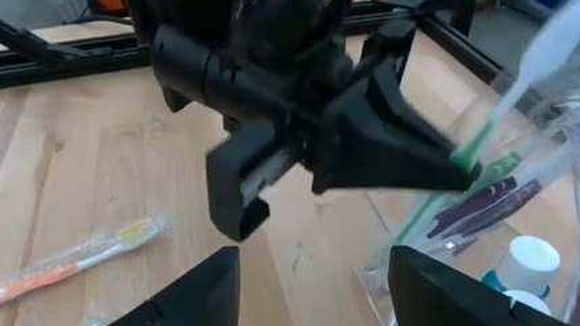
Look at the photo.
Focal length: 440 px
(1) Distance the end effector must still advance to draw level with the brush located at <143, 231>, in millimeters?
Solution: Roughly 213mm
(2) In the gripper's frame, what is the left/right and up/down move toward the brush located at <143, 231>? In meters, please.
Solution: Left by 0.113m, then down by 0.097m
